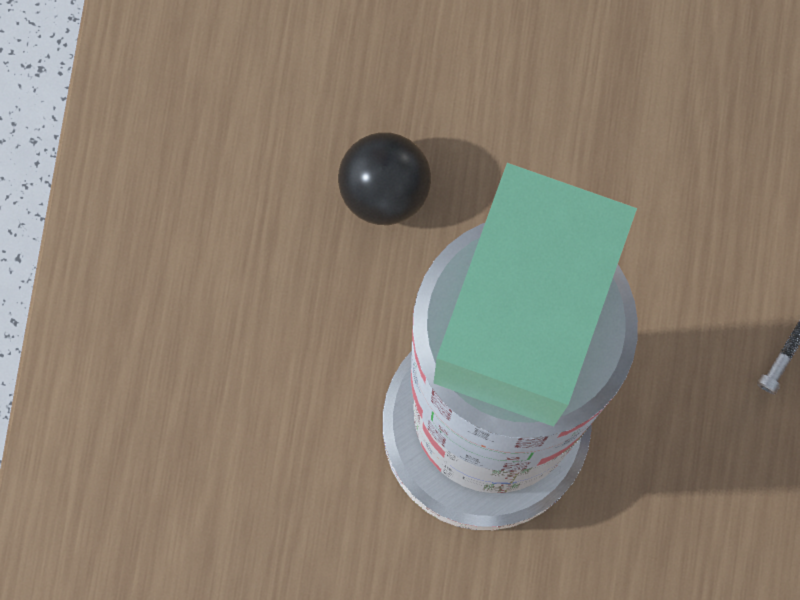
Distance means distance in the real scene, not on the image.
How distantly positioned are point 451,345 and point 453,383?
3.9 cm

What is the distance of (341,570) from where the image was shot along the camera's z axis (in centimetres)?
88.0

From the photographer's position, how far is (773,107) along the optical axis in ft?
2.99

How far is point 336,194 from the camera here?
2.974ft

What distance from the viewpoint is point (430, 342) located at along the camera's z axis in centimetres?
61.4

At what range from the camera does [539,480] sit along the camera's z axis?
0.85 metres

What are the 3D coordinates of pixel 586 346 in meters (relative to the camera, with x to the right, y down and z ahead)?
(0.049, 0.012, 0.559)

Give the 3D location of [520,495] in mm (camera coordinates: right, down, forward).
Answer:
(49, 79, 850)

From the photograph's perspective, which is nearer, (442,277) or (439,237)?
(442,277)

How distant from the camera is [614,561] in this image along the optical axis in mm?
881

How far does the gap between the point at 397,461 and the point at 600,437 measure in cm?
9.3

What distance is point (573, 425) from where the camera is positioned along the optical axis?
61.3 centimetres

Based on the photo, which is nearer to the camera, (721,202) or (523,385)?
(523,385)

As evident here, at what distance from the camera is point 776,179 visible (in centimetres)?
90.7

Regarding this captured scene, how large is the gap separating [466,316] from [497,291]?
0.035 feet

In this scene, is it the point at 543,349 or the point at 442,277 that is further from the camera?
the point at 442,277

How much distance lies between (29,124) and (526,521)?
3.249 feet
